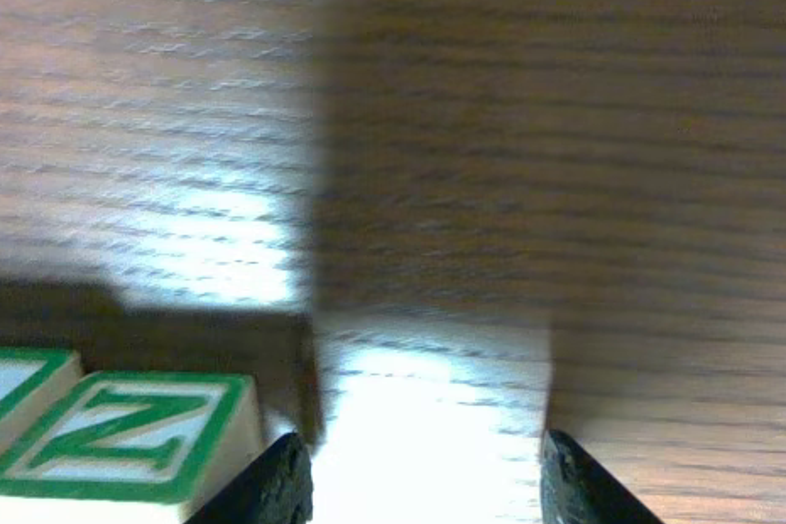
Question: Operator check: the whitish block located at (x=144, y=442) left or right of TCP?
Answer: Left.

